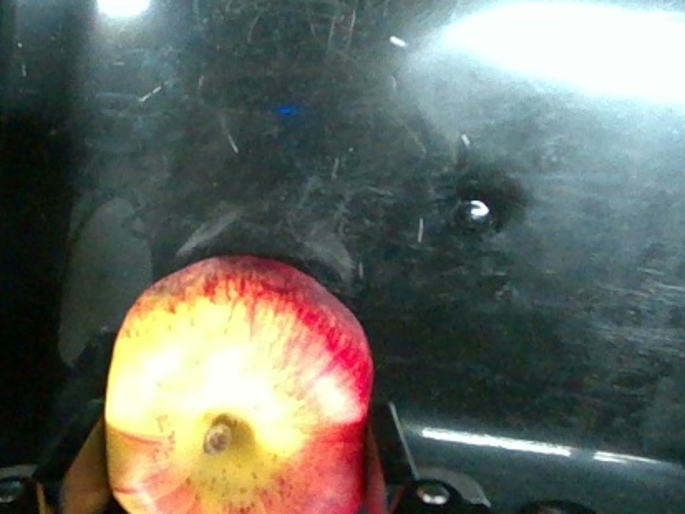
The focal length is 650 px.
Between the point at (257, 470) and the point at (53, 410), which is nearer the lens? point at (257, 470)
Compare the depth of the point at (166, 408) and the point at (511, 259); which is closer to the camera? point at (166, 408)
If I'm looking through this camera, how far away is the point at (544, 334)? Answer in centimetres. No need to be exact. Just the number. 20
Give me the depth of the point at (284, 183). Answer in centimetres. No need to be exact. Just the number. 19
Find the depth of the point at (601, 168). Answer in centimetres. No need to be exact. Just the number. 19
